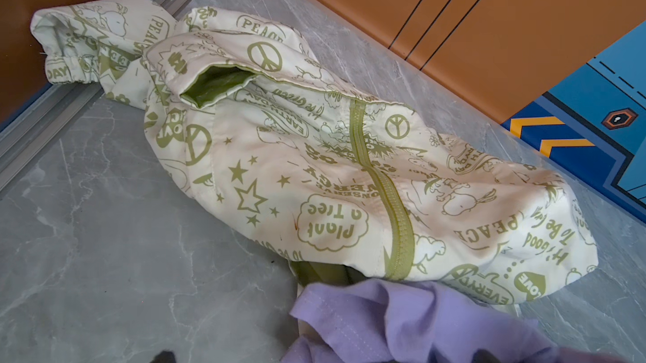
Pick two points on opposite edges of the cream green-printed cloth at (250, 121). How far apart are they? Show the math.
Actual span: about 52.2 cm
Endpoints: (45, 9), (555, 289)
Span in pixels = sqrt((555 - 45)^2 + (289 - 9)^2) = 582 px
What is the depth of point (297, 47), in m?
0.315
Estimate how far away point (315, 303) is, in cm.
22.4
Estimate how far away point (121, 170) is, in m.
0.291
